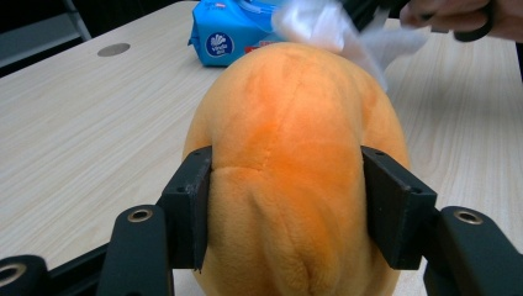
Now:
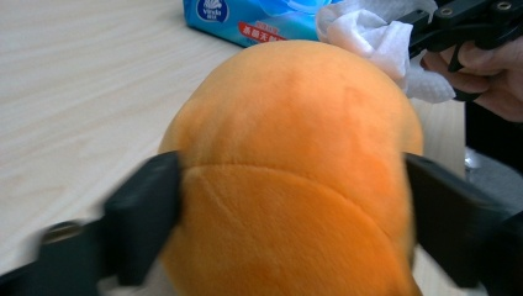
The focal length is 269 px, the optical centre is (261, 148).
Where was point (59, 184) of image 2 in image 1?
hidden
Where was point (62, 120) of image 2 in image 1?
[118, 176]
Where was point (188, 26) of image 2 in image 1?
[204, 66]
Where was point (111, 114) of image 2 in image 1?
[153, 160]
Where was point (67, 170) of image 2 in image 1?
hidden
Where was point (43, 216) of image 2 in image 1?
hidden
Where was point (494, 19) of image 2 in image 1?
out of view
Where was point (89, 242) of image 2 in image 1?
on the gripper
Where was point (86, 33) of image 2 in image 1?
[126, 101]
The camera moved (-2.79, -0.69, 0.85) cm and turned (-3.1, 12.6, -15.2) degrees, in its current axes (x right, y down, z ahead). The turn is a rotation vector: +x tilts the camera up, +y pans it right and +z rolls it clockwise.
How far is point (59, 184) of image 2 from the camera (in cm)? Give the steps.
Match in image 1: hidden, so can't triangulate
Depth ~ 15.1 cm
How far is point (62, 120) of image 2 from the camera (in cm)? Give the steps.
Match in image 1: (118, 176)
Lens distortion: small
Without the rotation = (118, 176) rotated by (3.1, -12.6, 15.2) degrees = (30, 111)
Shift in x = 30 - 62 = -32 px
Pixels from centre = 30 - 261 = -231 px
Depth = (focal length * move right - pixels from centre * move ahead) / shift = (269 * (-2.79) - (-231) * 0.85) / (-32) = (-750.51 - (-196.35)) / (-32) = -554.16 / (-32) = 17.3 cm
